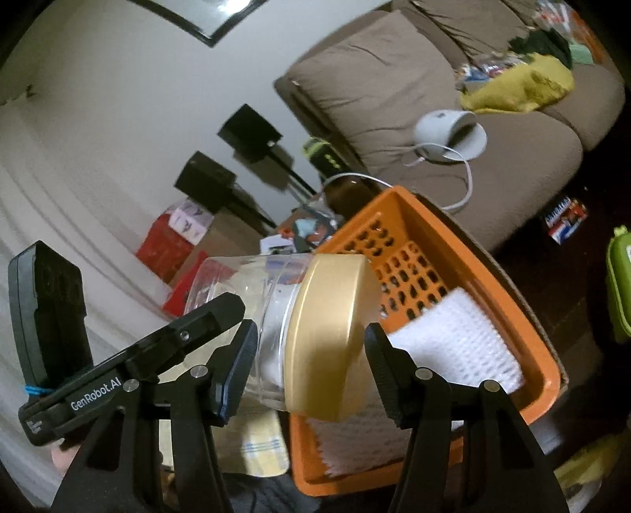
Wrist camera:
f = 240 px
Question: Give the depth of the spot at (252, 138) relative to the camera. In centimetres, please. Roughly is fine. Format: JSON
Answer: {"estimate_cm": 87}

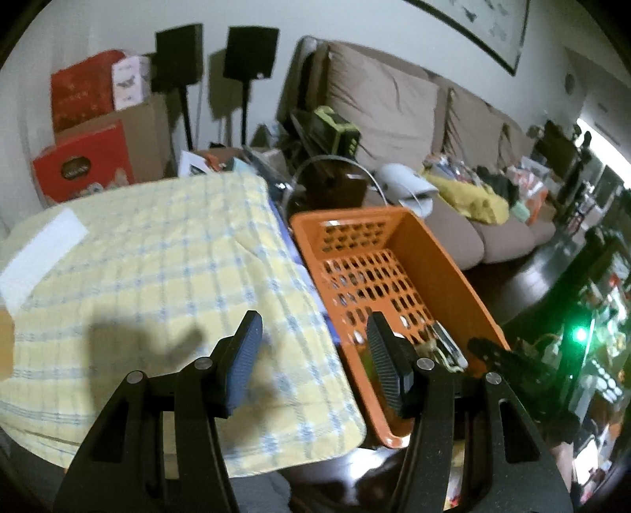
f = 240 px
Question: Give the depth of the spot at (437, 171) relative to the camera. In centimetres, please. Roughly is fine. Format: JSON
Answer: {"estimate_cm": 86}

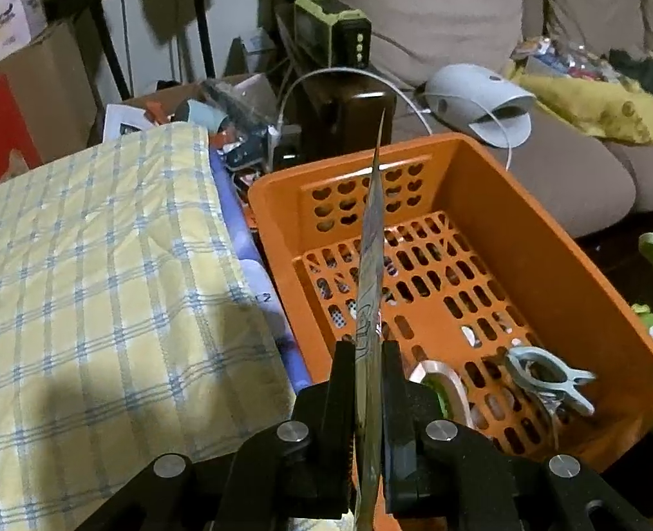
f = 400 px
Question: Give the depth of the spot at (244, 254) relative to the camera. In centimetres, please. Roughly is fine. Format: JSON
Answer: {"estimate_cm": 28}

